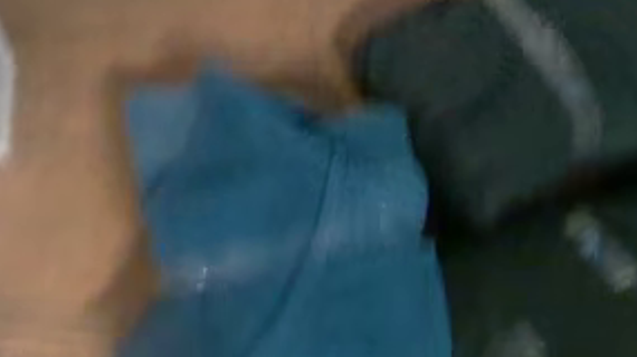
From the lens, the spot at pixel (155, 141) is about 32 cm away.
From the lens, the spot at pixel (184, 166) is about 31 cm away.
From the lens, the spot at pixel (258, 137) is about 30 cm away.
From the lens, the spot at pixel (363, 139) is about 31 cm away.
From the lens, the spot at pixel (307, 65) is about 38 cm away.
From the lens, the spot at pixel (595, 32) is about 35 cm away.
